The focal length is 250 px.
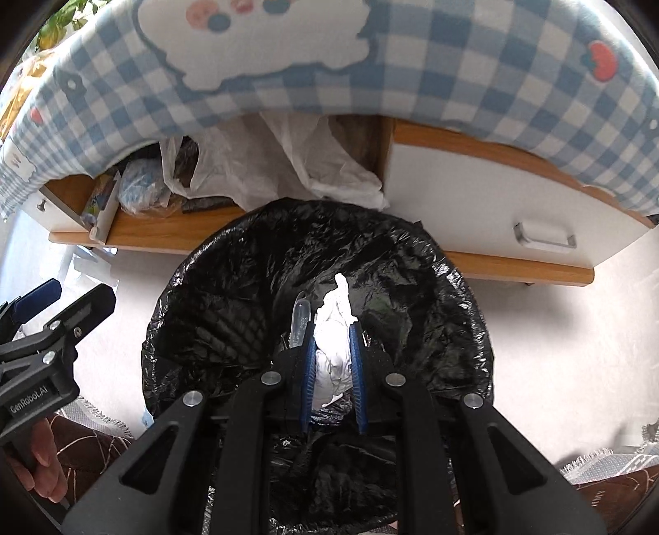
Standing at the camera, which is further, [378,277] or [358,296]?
[358,296]

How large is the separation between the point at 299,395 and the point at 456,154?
176 millimetres

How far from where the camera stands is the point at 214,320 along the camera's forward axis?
23.9 centimetres

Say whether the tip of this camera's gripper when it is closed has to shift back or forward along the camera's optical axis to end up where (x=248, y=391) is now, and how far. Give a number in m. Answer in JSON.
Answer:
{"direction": "back", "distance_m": 0.062}

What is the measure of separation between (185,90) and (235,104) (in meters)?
0.030

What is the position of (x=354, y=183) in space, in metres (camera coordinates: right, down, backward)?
(0.016, -0.072, -0.208)

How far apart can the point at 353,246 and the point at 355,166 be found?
0.074 m

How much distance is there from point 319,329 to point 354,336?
0.026 m

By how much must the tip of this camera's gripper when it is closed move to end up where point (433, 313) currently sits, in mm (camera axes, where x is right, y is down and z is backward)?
(82, 2, -73)

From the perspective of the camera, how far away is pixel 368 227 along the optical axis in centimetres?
20.1

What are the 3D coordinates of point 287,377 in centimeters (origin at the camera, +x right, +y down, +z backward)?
(-1.6, 3.7, -8.0)

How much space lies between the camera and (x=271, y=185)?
0.792 ft

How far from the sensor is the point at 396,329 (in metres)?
0.293

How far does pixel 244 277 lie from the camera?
0.242m

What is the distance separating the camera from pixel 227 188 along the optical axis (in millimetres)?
260

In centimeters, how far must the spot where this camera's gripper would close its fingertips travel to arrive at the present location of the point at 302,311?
21.9

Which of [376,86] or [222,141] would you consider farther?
[222,141]

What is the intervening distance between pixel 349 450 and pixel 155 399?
0.208m

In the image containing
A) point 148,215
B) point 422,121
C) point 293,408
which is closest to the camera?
point 293,408

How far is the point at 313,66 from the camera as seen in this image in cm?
8.2

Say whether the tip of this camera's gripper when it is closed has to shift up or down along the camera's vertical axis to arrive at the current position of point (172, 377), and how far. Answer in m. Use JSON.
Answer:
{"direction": "down", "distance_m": 0.057}

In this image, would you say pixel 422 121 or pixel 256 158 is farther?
pixel 256 158

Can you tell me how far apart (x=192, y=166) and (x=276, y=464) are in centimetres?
39.8

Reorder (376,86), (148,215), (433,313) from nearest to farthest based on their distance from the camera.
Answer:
(376,86)
(433,313)
(148,215)

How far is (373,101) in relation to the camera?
0.326 feet

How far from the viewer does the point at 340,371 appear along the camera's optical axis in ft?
0.377

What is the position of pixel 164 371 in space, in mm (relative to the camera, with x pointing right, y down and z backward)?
(-146, 88, -167)
